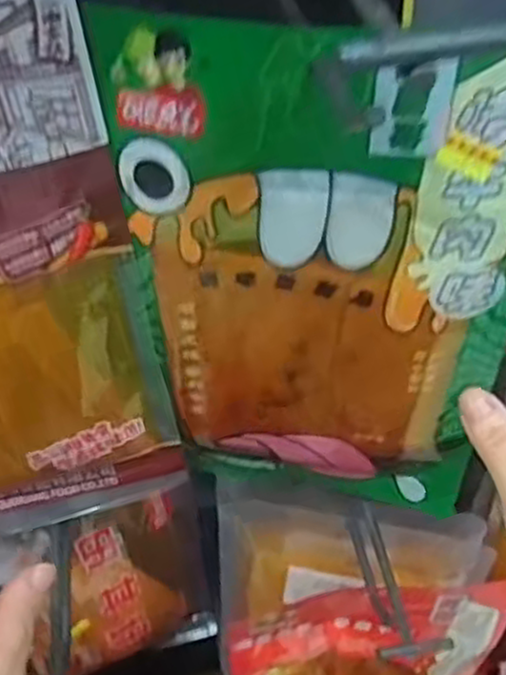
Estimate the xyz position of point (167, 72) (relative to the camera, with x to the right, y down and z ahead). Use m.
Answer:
(-0.031, -0.093, 0.290)

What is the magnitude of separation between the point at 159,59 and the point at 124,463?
0.222 meters

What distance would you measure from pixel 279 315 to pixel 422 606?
0.227m

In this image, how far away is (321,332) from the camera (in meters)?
0.358

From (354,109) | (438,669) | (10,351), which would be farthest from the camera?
(438,669)

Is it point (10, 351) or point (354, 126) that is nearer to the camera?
point (354, 126)

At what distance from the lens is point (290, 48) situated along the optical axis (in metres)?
0.274

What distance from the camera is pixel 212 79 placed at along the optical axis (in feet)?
0.936

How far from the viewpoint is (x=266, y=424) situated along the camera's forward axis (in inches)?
16.39

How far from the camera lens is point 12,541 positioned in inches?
19.63

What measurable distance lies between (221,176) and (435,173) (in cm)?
8.1

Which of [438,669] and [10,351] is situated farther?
[438,669]

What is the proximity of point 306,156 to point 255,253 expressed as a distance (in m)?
0.050

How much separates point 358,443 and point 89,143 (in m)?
0.207

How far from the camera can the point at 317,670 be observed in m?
0.522

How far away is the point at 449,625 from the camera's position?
0.460 meters

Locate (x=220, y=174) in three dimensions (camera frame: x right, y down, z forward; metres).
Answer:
(-0.013, -0.062, 0.311)

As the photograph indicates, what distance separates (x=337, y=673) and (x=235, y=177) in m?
0.358

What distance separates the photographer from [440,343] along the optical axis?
0.353 metres

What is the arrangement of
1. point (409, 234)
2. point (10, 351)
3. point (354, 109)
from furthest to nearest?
point (10, 351) > point (409, 234) > point (354, 109)

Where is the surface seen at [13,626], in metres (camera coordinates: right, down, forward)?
(-0.100, 0.120, 0.300)

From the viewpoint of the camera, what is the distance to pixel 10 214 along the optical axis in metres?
0.323

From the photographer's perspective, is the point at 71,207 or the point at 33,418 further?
the point at 33,418
